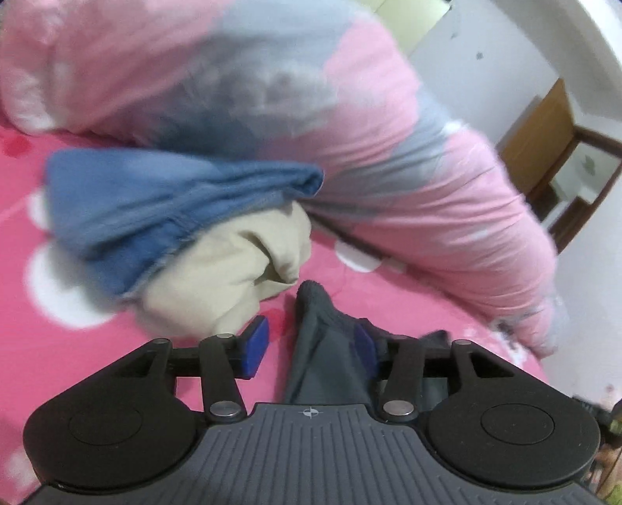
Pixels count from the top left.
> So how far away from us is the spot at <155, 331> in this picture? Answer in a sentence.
It's about 20.5 cm away.
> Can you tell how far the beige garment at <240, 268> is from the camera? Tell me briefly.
About 21.7 cm.
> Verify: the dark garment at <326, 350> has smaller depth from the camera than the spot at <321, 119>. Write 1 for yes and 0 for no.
1
